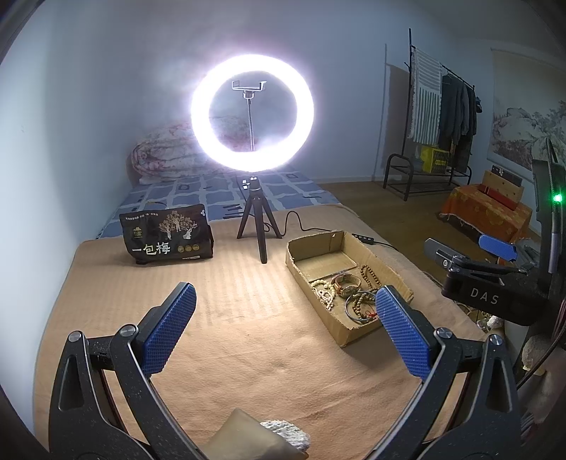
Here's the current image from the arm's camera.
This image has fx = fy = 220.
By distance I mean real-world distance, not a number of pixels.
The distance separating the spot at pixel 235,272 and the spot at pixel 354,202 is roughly 144.4 centimeters.
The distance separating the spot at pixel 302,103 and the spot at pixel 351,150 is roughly 176.6 centimeters.
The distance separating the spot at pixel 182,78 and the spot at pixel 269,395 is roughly 175.4 centimeters.
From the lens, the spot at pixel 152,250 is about 47.5 centimeters away.
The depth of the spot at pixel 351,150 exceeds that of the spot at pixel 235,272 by 150.2 centimeters.
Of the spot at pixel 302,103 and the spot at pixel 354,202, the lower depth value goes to the spot at pixel 302,103.
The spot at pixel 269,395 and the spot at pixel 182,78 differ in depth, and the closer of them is the spot at pixel 269,395.
